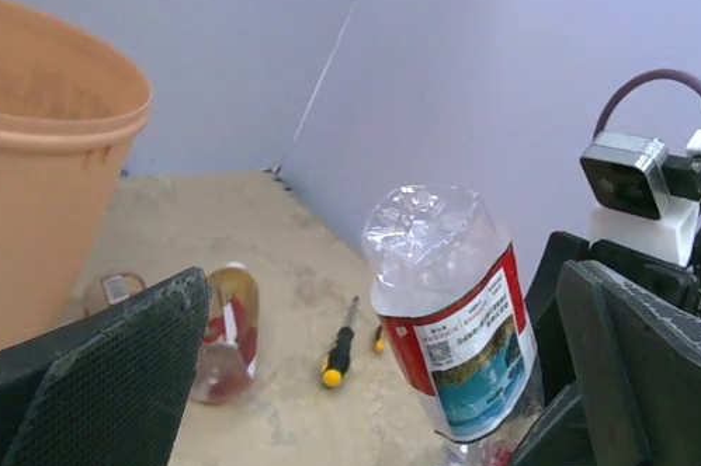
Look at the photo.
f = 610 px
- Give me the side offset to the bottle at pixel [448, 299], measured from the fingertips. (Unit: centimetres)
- Right: 1.6 cm.
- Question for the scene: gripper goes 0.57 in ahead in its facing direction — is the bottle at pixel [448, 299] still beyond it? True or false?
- True.
